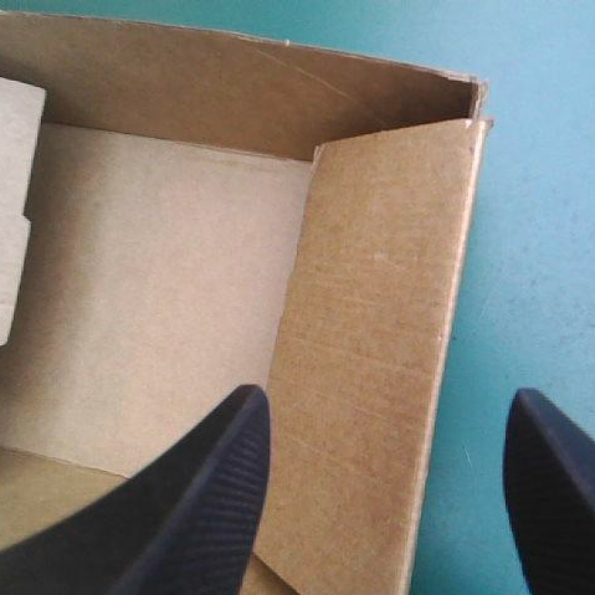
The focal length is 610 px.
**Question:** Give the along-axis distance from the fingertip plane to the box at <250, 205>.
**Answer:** 21.2 cm

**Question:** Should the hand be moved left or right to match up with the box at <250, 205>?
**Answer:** left

